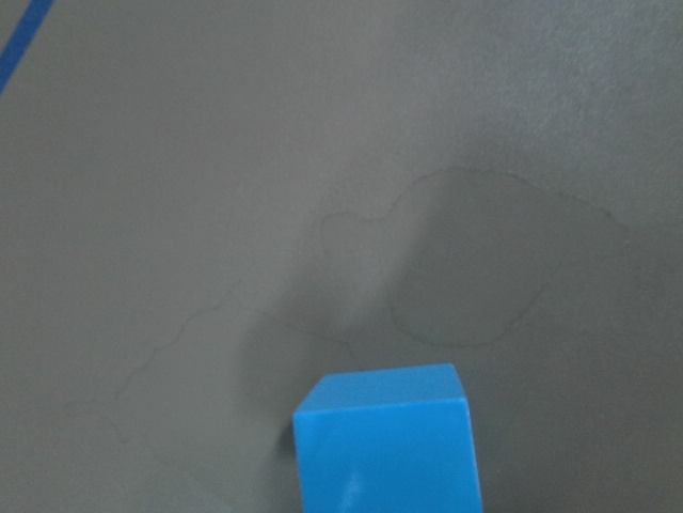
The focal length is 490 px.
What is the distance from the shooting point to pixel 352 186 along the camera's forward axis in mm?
177

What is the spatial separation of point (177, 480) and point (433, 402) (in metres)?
0.12

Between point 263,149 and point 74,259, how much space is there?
0.09 metres

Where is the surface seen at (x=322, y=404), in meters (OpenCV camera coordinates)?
(-0.005, 0.039, 0.128)

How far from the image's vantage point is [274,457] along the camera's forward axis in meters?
0.18

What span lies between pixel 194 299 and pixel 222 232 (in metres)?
0.03

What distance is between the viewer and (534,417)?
0.17 meters

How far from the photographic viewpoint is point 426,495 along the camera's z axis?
118mm

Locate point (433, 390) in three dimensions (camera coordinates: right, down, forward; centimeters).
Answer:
(2.4, 3.6, 12.9)

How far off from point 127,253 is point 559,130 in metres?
0.16

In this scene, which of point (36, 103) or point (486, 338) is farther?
point (36, 103)

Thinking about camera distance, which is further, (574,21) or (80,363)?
(80,363)

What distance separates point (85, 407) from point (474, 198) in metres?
0.17

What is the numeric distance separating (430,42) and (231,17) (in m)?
0.07

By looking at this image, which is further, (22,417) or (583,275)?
(22,417)

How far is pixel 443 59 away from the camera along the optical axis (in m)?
0.17

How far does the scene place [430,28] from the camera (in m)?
0.17

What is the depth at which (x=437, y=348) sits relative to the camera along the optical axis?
172 mm

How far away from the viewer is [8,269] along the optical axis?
0.20 meters

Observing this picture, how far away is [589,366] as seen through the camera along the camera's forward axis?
0.542ft

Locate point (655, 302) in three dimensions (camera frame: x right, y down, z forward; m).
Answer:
(0.104, 0.016, 0.163)
